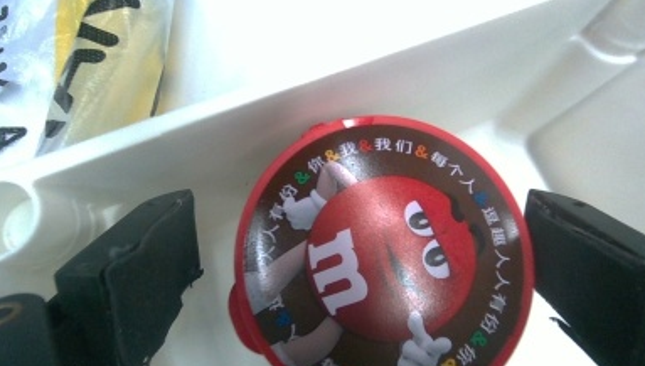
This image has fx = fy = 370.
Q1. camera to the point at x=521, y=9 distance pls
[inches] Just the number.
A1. 3.5

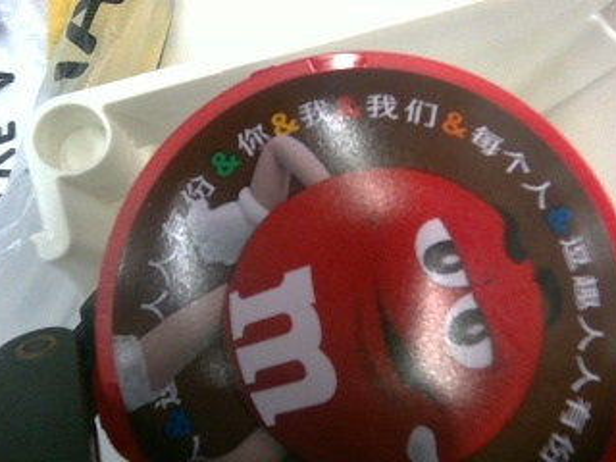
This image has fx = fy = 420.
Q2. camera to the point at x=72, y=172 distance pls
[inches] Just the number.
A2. 3.5

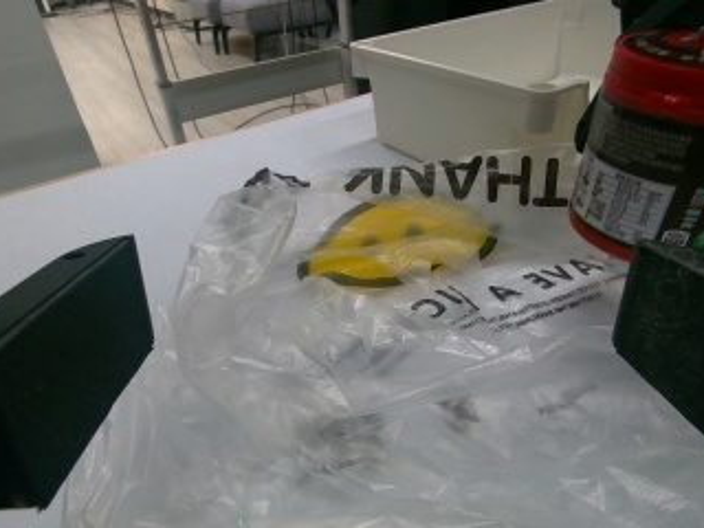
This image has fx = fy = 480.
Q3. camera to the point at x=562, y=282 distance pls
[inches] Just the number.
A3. 9.8

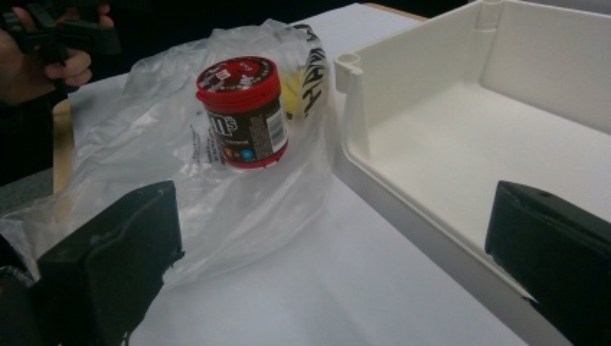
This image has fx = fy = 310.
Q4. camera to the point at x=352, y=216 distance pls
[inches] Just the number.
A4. 8.8

